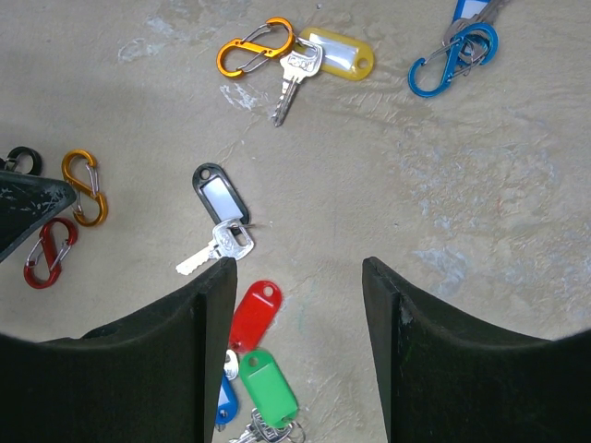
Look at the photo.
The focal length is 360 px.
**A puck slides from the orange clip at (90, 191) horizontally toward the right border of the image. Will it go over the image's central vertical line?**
yes

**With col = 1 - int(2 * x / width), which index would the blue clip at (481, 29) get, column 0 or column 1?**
column 0

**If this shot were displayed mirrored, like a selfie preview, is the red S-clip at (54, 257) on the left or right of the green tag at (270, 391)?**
right

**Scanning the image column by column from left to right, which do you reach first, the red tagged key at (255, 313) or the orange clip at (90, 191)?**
the orange clip

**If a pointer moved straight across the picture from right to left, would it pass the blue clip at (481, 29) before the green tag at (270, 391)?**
yes

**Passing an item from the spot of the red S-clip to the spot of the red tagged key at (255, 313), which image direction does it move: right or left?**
right

